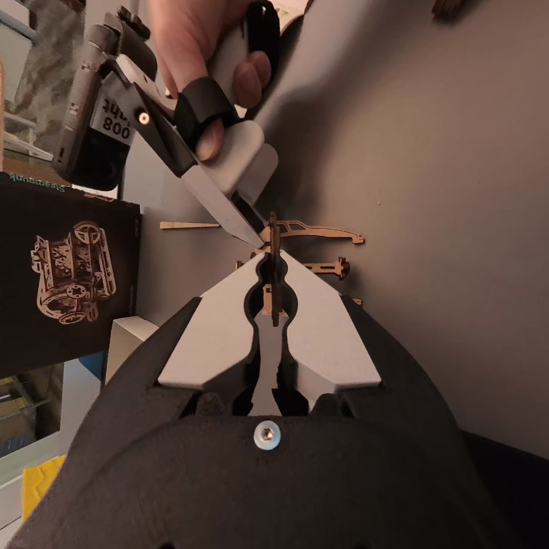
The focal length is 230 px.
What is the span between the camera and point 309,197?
0.197 m

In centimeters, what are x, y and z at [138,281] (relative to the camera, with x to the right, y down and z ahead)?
(-19.5, 1.0, 33.3)

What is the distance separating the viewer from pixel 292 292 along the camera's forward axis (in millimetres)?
98

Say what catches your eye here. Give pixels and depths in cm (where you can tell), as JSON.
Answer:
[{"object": "assembly", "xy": [273, 267]}, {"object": "slotted bar", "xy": [327, 267], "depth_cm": 16.3}, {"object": "thin stick", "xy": [189, 225], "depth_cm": 26.9}, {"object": "black kit box", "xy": [67, 273], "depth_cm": 26.2}]

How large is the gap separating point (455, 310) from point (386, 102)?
0.151 meters

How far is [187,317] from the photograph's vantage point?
0.086 m

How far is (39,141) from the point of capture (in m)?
2.584

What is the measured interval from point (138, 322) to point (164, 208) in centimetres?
15.5

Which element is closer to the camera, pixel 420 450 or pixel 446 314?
pixel 420 450

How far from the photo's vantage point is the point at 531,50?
127 mm

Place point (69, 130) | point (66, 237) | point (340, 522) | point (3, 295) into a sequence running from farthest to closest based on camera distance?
point (66, 237) > point (3, 295) > point (69, 130) > point (340, 522)

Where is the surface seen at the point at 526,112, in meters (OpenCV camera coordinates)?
(0.141, -0.091, 0.129)

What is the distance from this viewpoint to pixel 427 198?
6.06 inches

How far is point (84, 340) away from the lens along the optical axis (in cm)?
28.8

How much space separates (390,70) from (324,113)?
0.050m

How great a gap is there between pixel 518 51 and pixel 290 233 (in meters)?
0.164

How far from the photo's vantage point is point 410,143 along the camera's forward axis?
0.518 feet
